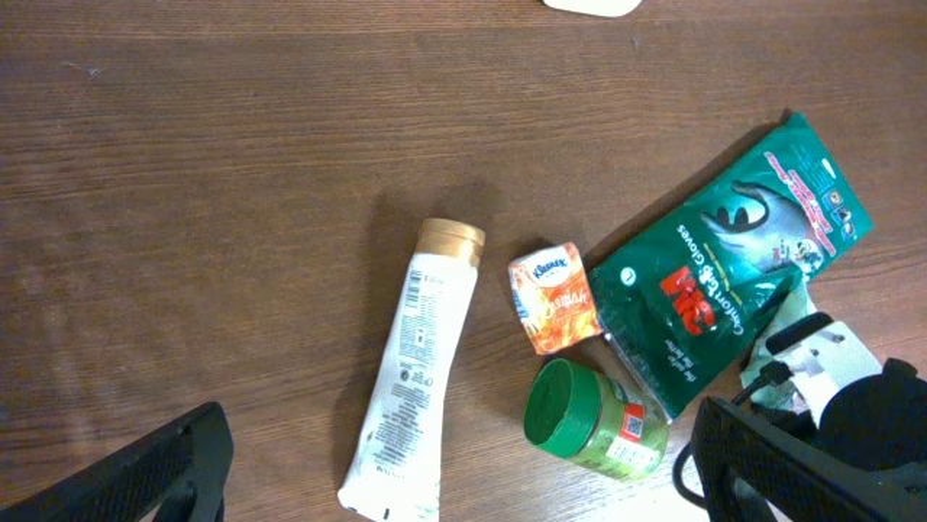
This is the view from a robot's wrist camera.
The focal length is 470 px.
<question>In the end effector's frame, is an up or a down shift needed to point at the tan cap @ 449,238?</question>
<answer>Down.</answer>
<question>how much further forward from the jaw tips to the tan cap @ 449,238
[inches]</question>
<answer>9 inches.</answer>
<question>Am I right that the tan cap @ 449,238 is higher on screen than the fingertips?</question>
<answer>Yes.</answer>
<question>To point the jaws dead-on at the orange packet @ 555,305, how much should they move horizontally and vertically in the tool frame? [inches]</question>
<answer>3 inches to the right, 4 inches down.</answer>
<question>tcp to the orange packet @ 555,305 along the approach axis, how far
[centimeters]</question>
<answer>23 centimeters.</answer>
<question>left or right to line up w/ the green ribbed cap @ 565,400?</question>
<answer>Right.</answer>
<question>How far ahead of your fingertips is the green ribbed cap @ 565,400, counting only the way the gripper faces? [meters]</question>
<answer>0.17 meters.</answer>
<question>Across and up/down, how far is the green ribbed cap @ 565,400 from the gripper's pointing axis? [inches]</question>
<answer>3 inches to the right, 6 inches down.</answer>
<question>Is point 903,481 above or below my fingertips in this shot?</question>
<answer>Below.</answer>
